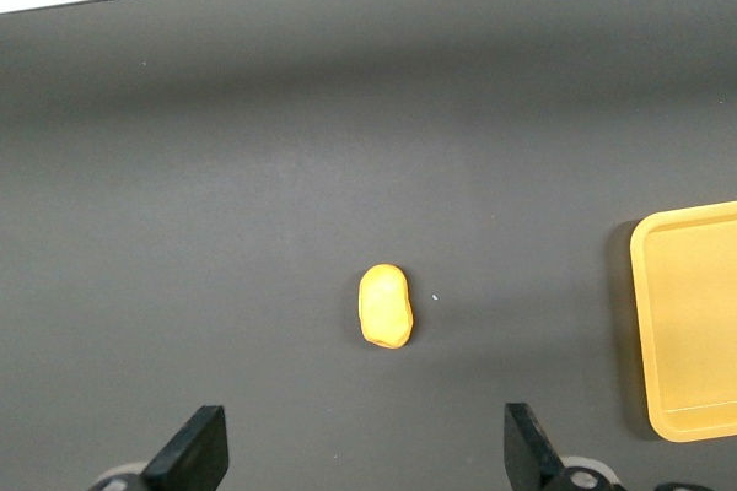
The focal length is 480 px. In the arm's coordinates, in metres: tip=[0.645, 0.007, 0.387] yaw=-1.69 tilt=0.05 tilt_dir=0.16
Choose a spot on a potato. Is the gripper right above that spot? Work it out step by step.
Potato: at (387, 306)
Where the gripper would land: (392, 301)
Gap right in the picture ≈ -0.005 m
Gap up in the picture ≈ -0.005 m
Picture right, in the arm's axes = (cos(yaw), sin(yaw)) = (cos(-1.69), sin(-1.69)) = (-0.119, -0.993)
Picture up, in the arm's axes = (-sin(yaw), cos(yaw)) = (0.993, -0.119)
Move = gap right * picture right + gap up * picture up = -0.005 * (-0.119, -0.993) + (-0.005) * (0.993, -0.119) = (-0.004, 0.006) m
Goal = tip + move = (0.645, 0.007) + (-0.004, 0.006) = (0.641, 0.013) m
Distance to move = sqrt((-0.004)^2 + 0.006^2) = 0.007 m
Lined up (within 0.02 m)? 0.007 < 0.02, so yes
